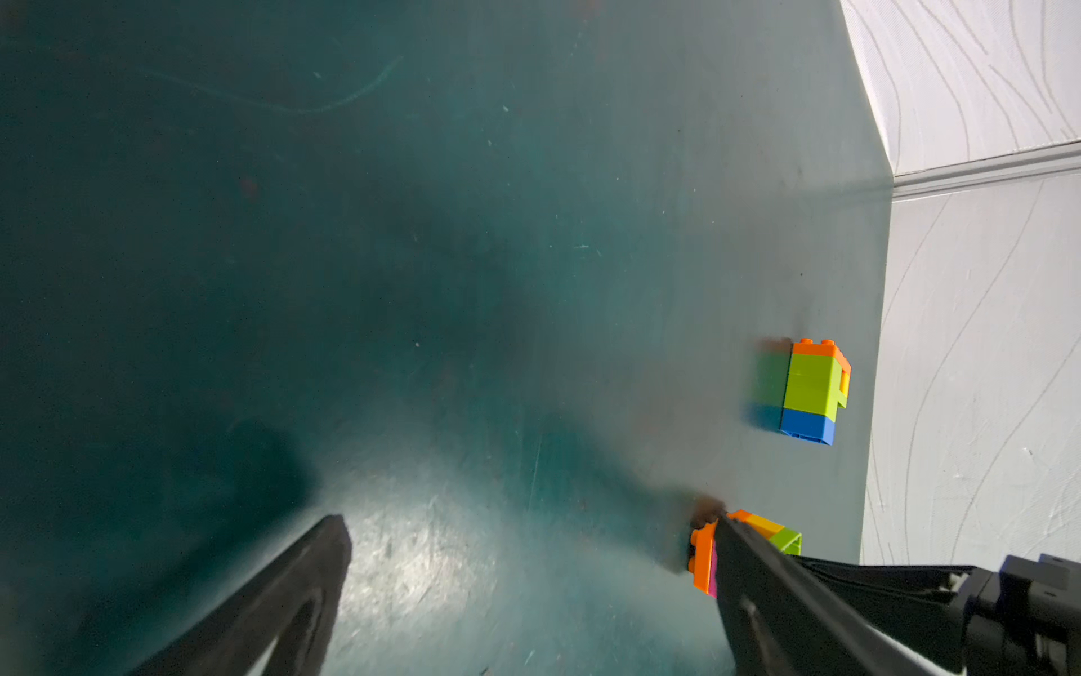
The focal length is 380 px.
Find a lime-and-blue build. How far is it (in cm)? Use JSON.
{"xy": [820, 372], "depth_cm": 31.6}
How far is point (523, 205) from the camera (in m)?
0.142
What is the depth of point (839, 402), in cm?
33.0
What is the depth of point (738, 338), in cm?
26.5
